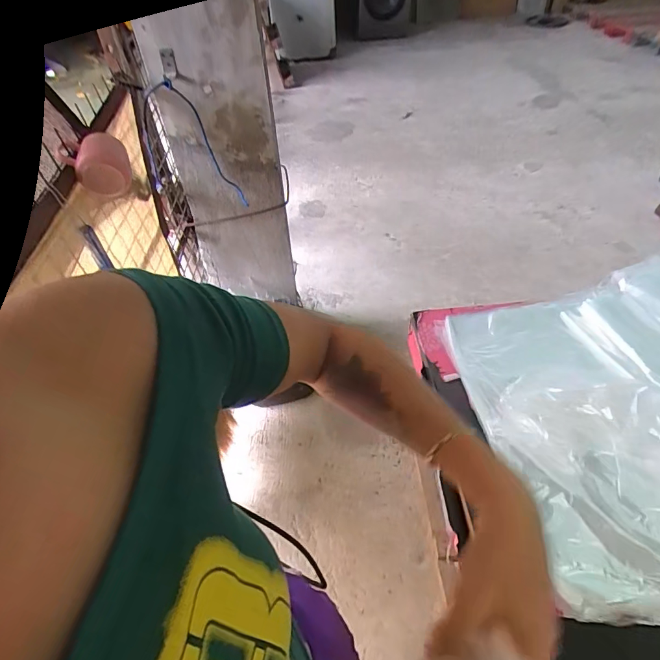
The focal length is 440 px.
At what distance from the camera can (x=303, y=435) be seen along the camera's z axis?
1686 millimetres

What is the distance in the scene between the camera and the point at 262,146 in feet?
4.154

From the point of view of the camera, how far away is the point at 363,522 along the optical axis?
1440 mm

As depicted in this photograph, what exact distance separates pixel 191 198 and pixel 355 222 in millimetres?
1526

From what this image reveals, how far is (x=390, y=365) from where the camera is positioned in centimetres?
38.8

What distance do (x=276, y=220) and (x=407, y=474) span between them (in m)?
0.973

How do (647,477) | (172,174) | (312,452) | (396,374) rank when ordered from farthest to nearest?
1. (312,452)
2. (172,174)
3. (647,477)
4. (396,374)

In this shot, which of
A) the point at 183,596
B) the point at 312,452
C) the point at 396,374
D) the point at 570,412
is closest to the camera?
the point at 183,596

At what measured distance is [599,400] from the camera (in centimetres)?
60.3

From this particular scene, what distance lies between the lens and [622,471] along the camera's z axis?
0.556m

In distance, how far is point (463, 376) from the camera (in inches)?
26.59

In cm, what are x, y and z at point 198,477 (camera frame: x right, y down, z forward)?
(-6.8, 7.6, 22.9)

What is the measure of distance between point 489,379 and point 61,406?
1.966 feet

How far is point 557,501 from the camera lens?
21.17 inches

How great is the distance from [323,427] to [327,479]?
210 mm

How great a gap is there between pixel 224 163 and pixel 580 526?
47.92 inches

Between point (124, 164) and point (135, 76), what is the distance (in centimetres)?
47.5

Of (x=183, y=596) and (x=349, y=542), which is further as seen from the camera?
(x=349, y=542)

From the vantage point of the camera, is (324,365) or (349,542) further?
(349,542)

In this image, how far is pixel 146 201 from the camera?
1102mm

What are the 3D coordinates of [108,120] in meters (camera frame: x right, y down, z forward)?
(-0.529, -0.499, 1.044)

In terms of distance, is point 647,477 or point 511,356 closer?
point 647,477

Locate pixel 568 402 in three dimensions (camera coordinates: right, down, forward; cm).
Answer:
(32.9, 10.0, 61.3)
